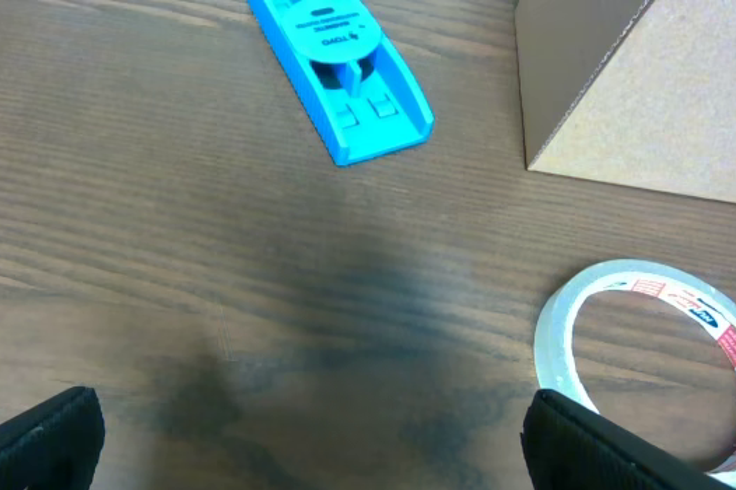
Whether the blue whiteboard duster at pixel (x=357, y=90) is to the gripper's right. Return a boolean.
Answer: True
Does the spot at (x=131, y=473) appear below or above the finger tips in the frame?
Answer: Below
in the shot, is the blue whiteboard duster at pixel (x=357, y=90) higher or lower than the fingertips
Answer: Higher
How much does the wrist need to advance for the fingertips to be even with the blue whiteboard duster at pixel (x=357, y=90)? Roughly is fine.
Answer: 18 cm
